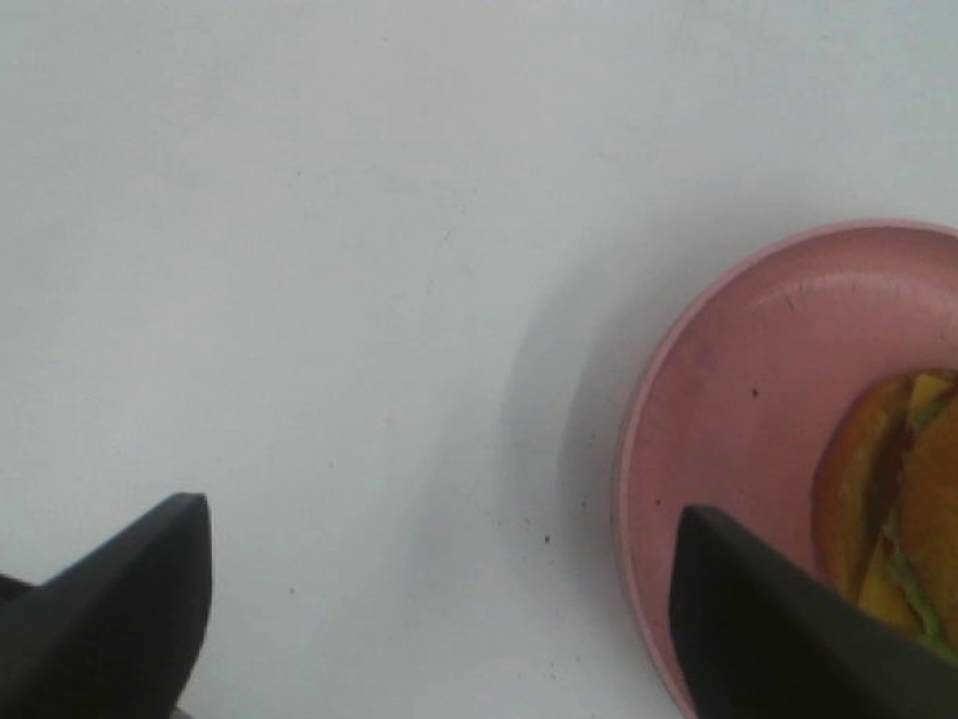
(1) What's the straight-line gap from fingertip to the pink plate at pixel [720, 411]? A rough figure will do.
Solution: 19 cm
